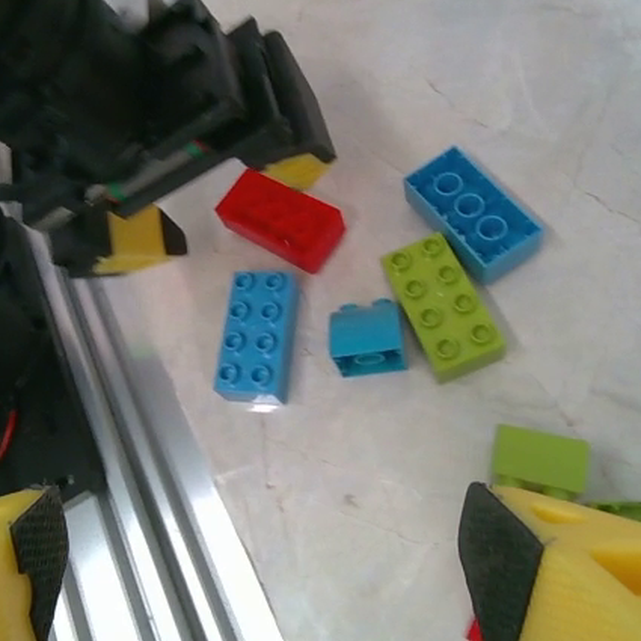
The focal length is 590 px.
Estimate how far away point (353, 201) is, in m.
0.326
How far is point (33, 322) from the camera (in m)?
0.343
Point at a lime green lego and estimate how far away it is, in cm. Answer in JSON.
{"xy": [459, 335], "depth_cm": 25.8}
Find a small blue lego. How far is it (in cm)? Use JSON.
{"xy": [492, 234], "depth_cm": 27.8}
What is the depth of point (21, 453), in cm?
31.3
